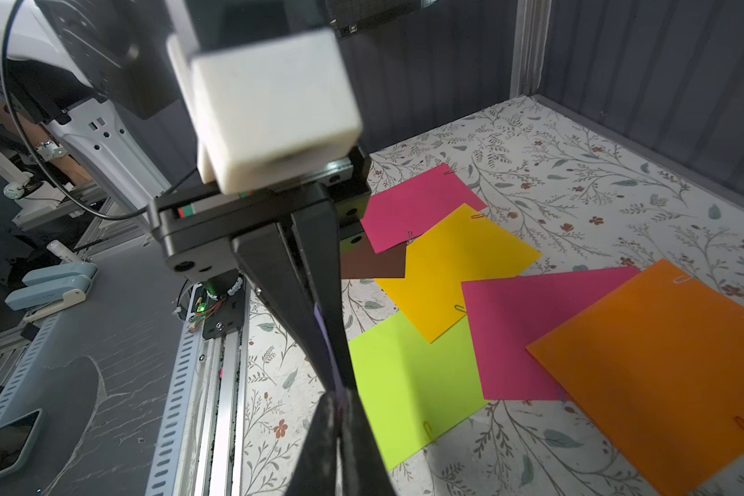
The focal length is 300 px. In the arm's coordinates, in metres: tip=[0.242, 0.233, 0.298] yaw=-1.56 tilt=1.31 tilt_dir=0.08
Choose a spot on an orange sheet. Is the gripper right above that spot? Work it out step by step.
Orange sheet: pixel (669, 362)
Going straight down, the gripper lands: below the image
Gap right in the image ≈ 0.274 m
Gap up in the image ≈ 0.116 m
Image right, in the arm's axes = (cos(yaw), sin(yaw)) = (cos(-1.56), sin(-1.56)) = (0.011, -1.000)
Image up, in the arm's axes = (-sin(yaw), cos(yaw)) = (1.000, 0.011)
Move = gap right · image right + gap up · image up = 0.274 · (0.011, -1.000) + 0.116 · (1.000, 0.011) = (0.119, -0.273) m
New position = tip + move = (0.242, 0.233) + (0.119, -0.273) = (0.361, -0.040) m
Distance to move = √(0.119² + (-0.273)²) = 0.298 m
Lined up (within 0.02 m)? 0.298 ≥ 0.02, so no
